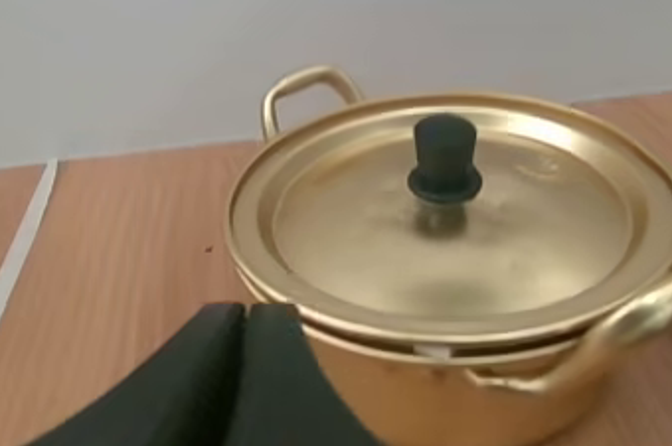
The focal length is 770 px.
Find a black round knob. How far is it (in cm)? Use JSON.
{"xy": [443, 180], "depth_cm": 28.1}
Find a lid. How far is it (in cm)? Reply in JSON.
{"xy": [461, 220], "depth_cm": 27.4}
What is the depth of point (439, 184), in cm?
28.2
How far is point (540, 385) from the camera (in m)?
0.23
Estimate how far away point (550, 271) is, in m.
0.25
